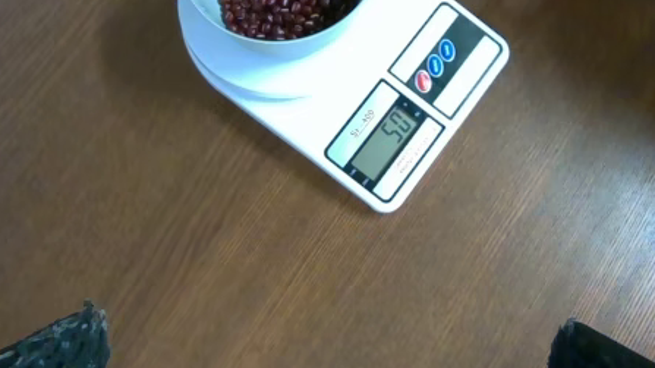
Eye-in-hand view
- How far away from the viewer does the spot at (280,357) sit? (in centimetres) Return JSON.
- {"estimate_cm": 31.7}
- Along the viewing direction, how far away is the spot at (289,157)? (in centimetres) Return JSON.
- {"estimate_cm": 34.2}
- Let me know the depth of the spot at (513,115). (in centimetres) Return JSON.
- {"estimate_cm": 34.1}
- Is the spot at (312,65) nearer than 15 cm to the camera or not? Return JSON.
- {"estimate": false}
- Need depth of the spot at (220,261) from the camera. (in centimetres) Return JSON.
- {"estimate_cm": 33.1}
